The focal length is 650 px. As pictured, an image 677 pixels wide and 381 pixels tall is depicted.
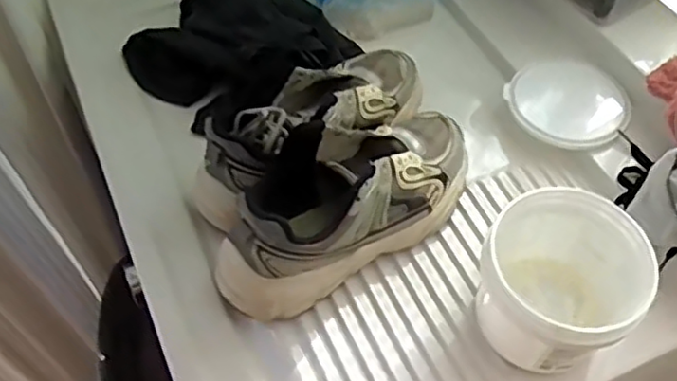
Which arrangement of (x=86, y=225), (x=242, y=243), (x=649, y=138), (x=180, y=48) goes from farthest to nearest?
1. (x=86, y=225)
2. (x=180, y=48)
3. (x=649, y=138)
4. (x=242, y=243)

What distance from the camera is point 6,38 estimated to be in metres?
0.817

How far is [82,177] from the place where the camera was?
99.0 cm

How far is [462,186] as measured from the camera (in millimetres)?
601

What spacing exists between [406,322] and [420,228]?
8.6 centimetres

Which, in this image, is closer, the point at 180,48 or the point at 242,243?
the point at 242,243

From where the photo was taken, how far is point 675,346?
531 mm

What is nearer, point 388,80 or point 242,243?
point 242,243

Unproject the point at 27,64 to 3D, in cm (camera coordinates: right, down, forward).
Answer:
(-38.6, -15.4, 86.6)

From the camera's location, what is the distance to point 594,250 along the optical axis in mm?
525

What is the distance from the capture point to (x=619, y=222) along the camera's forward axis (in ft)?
1.600

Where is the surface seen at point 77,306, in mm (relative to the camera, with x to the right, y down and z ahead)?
(-402, 182, 1031)

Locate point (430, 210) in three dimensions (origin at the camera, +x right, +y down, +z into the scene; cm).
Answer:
(8.2, 1.8, 56.7)

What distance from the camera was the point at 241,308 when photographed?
517 mm

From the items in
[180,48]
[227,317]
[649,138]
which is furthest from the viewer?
[180,48]

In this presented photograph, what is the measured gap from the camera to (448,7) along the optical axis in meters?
0.808

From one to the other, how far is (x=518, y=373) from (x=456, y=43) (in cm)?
45.3

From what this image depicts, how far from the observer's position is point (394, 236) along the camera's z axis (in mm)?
557

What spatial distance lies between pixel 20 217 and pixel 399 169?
0.618m

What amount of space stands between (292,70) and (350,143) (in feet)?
0.281

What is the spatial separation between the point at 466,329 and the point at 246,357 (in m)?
0.186

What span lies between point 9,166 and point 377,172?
56.9 centimetres

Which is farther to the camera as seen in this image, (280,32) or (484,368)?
(280,32)
